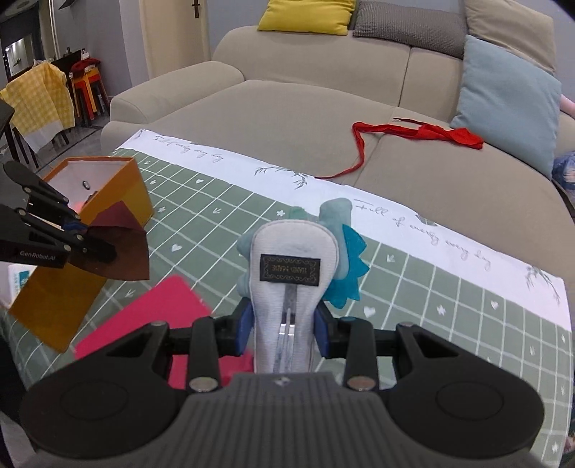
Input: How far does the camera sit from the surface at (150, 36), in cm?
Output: 175.0 centimetres
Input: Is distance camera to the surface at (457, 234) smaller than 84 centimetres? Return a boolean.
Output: True
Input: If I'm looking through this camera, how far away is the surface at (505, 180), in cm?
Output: 52.6 centimetres
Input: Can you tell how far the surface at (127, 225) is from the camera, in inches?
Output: 8.7 inches
